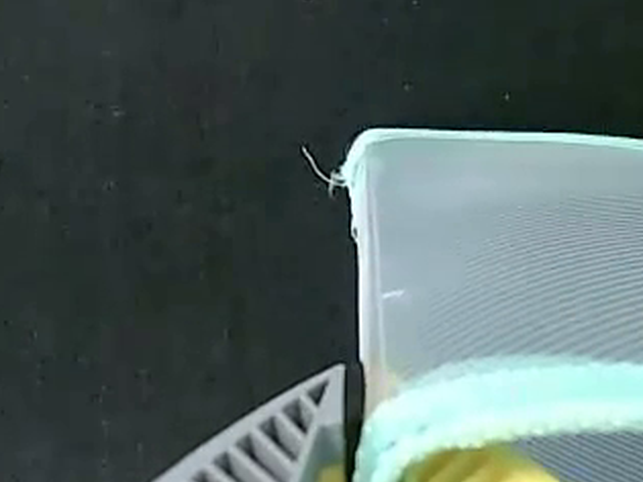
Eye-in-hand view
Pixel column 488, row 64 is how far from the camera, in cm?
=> approx. 28.0 cm
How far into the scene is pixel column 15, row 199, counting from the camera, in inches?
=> approx. 11.6 in
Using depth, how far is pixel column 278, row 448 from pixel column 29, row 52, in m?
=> approx. 0.210 m
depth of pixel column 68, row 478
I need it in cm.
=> approx. 29.7 cm
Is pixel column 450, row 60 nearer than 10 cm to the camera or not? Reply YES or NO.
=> NO
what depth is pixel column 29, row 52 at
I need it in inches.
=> approx. 11.5 in
